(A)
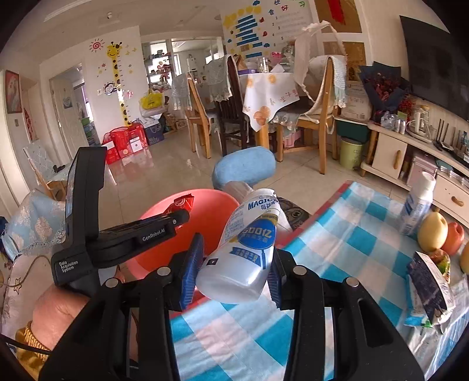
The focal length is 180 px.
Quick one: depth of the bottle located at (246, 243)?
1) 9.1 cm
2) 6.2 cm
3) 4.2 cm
1
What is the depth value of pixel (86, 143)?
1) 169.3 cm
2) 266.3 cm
2
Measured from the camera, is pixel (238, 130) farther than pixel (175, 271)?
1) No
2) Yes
2
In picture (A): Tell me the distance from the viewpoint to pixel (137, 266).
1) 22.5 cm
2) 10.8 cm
1
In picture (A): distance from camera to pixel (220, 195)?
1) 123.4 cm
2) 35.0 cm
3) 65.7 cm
2
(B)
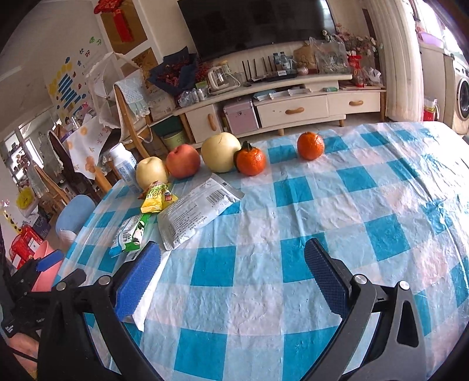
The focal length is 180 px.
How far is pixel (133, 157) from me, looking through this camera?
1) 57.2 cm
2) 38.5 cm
2
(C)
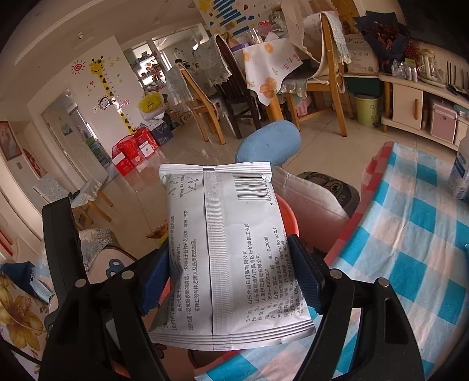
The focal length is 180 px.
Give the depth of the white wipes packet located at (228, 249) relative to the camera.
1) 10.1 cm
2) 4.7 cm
1
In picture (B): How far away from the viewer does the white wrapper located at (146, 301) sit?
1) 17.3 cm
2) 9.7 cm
1
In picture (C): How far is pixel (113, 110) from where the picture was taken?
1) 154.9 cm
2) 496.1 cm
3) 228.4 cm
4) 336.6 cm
3
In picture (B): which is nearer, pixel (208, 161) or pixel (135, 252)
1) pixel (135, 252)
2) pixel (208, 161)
1
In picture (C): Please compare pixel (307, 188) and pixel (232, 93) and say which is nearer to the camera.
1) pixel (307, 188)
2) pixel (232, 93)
1
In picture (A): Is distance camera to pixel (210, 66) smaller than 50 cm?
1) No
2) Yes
1
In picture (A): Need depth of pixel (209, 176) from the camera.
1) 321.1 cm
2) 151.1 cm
2
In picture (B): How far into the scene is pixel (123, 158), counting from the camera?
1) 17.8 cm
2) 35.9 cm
2
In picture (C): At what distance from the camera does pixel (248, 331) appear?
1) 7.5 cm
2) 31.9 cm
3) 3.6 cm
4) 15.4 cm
1
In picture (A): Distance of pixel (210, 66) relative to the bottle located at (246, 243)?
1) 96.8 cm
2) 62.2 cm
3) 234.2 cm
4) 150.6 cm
4
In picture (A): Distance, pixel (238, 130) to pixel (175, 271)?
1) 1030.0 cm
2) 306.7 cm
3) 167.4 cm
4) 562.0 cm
3
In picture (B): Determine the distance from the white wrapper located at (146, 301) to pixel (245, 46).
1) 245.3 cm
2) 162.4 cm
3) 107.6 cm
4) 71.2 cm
2
